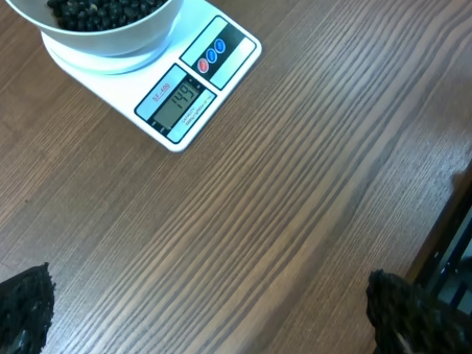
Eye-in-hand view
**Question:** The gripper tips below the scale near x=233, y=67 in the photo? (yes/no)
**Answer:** Yes.

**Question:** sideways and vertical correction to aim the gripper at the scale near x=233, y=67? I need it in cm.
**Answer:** Approximately 1.6 cm to the right and 1.1 cm up.

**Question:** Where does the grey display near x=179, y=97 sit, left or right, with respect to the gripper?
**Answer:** I'd say left.

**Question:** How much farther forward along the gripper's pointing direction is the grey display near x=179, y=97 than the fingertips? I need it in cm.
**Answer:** 26.3 cm ahead.

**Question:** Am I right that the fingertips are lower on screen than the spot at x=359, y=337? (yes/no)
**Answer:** No.

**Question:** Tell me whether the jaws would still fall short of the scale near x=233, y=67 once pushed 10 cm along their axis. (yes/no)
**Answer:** Yes

